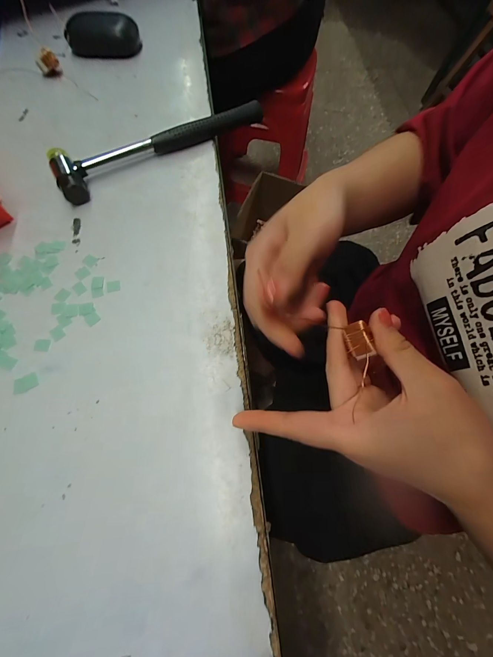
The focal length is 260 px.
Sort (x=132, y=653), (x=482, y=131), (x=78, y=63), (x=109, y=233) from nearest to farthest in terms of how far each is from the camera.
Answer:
(x=132, y=653)
(x=482, y=131)
(x=109, y=233)
(x=78, y=63)

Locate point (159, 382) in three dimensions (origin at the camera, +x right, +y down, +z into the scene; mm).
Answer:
(-71, 44, 217)

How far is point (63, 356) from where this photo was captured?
8.77 inches

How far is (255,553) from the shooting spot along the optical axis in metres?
0.18

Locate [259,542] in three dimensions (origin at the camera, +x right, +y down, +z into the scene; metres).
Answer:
(0.009, 0.148, 0.182)

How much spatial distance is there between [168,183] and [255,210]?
26.76 inches

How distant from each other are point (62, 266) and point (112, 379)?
12.5 centimetres

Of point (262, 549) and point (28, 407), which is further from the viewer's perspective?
point (28, 407)

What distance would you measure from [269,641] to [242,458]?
0.10 metres

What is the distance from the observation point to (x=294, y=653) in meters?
0.69

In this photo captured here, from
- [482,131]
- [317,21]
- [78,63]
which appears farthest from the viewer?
[317,21]

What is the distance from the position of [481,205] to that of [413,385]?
0.15 meters

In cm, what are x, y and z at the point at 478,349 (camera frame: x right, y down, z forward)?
(16.9, 1.5, 19.2)

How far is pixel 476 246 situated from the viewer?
195 millimetres

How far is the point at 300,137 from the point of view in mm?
950

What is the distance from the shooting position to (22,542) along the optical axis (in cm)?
18.2

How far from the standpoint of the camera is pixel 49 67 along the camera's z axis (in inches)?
13.06

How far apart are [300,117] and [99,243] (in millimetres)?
892

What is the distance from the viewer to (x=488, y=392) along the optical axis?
7.21 inches

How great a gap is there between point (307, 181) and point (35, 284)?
1.22m

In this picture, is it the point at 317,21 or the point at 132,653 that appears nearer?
the point at 132,653

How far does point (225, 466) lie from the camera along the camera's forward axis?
7.85 inches

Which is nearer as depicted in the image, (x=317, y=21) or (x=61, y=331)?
(x=61, y=331)
